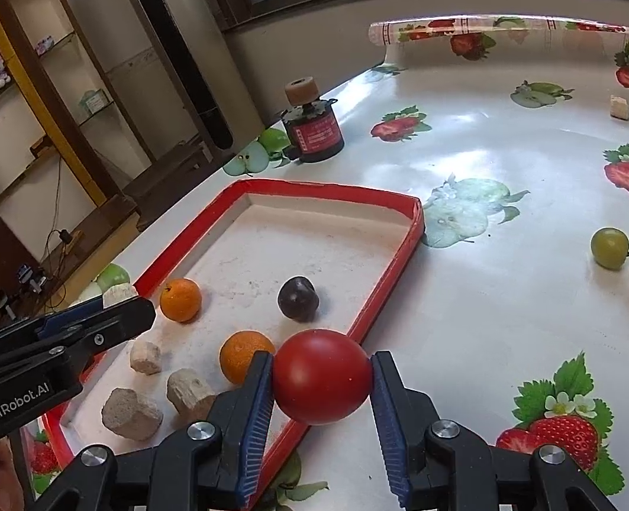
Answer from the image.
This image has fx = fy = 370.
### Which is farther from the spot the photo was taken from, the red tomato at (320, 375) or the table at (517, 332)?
the table

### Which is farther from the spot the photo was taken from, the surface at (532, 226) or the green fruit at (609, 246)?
the surface at (532, 226)

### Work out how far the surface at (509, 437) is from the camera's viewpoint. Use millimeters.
144mm

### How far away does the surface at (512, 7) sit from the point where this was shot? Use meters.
0.872m

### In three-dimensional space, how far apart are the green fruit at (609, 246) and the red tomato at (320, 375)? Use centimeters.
19.8cm

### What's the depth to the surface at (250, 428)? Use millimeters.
77mm

